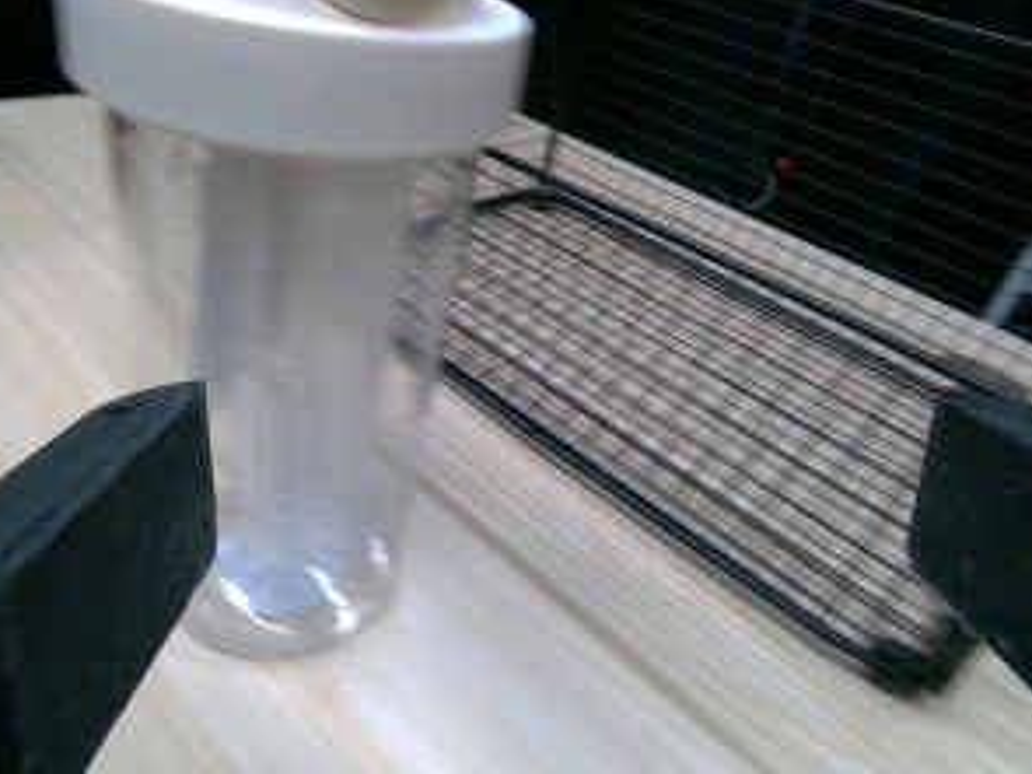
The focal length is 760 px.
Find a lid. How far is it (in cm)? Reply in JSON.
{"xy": [323, 47], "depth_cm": 11.4}
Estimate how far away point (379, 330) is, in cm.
15.7
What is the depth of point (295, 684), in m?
0.203
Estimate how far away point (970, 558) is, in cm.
8.3
